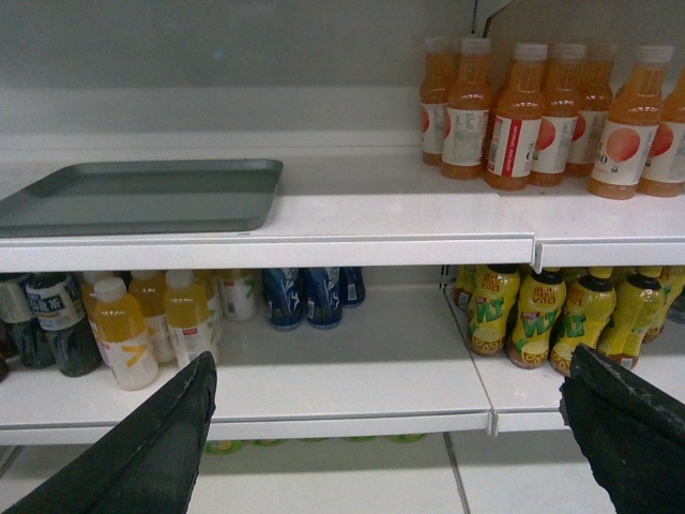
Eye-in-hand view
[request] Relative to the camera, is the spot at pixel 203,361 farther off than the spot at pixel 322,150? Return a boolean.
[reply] false
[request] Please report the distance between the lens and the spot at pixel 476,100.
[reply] approximately 24.2 inches
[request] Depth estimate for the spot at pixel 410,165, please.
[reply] approximately 29.0 inches
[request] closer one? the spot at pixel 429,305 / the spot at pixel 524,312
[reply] the spot at pixel 524,312
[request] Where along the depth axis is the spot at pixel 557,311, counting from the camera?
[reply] approximately 26.1 inches
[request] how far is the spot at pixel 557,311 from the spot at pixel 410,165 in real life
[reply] approximately 13.1 inches
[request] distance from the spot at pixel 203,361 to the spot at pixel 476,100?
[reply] approximately 24.3 inches
